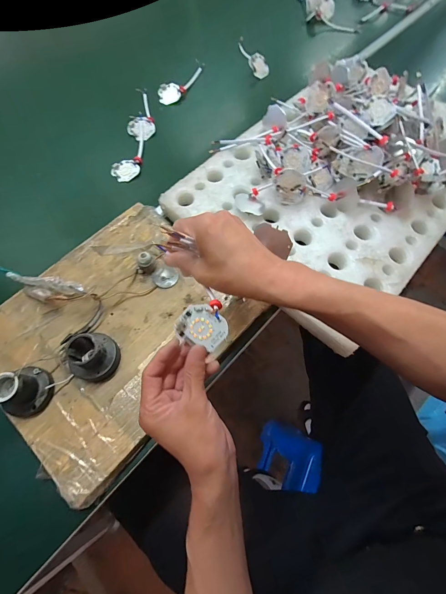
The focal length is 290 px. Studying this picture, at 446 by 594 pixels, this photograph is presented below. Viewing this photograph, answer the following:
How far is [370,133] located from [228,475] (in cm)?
52.6

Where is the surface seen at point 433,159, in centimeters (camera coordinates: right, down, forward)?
(34.4, -22.4, 47.9)

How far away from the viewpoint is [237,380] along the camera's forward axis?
1113 mm

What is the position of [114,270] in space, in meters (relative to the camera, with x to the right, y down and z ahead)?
(-0.161, -0.039, 0.435)

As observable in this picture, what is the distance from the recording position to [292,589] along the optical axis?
359mm

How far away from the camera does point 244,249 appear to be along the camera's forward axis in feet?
0.908

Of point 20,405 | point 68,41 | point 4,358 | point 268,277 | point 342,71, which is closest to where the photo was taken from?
point 268,277

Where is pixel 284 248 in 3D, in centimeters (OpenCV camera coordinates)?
(7.1, -5.7, 34.0)

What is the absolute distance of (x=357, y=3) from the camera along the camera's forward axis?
88.7 cm

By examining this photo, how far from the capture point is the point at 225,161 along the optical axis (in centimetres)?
51.1

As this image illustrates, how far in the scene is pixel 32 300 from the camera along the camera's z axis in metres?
0.415

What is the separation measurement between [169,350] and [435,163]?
1.686ft

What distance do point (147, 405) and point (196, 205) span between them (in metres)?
0.311

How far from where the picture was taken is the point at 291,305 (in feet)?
0.881

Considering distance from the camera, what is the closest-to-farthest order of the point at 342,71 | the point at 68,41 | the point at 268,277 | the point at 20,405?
the point at 268,277, the point at 20,405, the point at 342,71, the point at 68,41

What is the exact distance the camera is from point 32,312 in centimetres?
40.8

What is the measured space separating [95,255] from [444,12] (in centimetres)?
118.9

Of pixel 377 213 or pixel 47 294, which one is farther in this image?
pixel 377 213

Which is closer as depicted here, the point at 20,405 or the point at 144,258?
the point at 20,405

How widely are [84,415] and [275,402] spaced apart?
2.860 feet

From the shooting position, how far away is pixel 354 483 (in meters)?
0.473

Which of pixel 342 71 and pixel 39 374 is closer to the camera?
pixel 39 374

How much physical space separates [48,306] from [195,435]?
28.3cm
